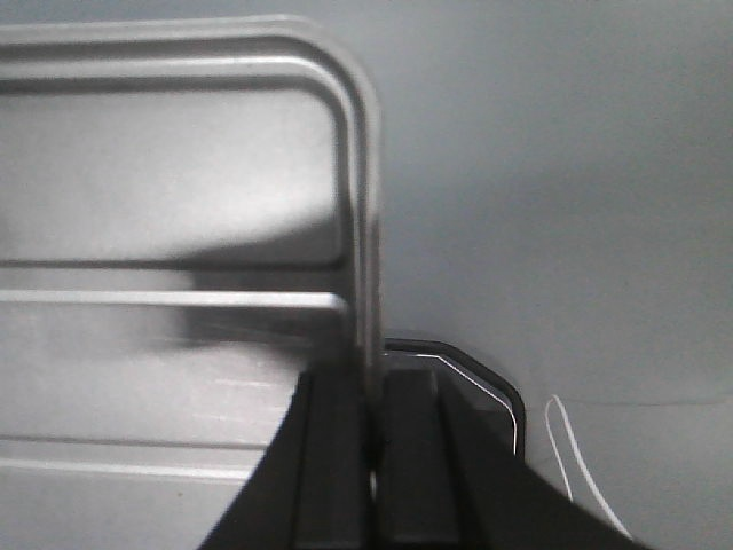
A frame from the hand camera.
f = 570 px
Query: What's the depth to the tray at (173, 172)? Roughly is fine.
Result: 13 cm or so.
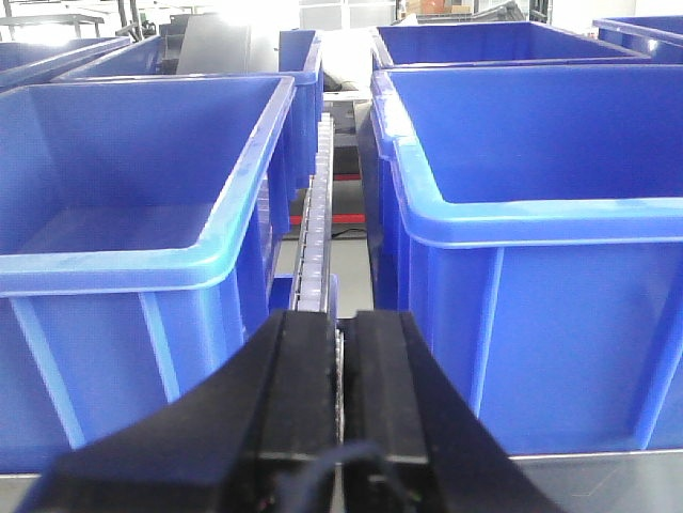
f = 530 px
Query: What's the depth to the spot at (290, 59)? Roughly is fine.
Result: 106 cm or so.
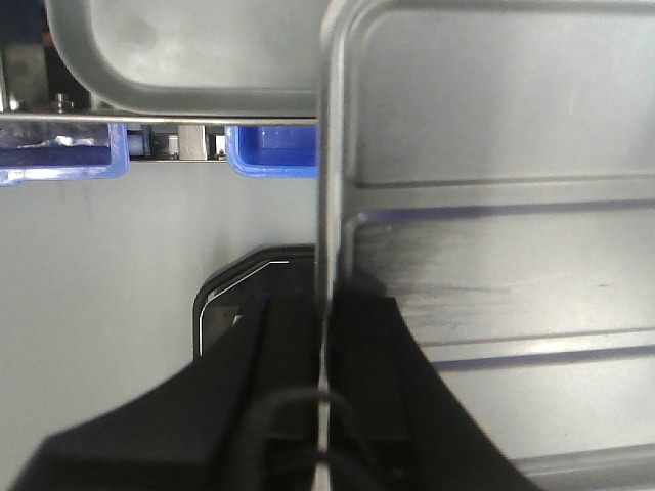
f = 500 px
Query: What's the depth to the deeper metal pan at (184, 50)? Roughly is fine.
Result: 21 cm or so.
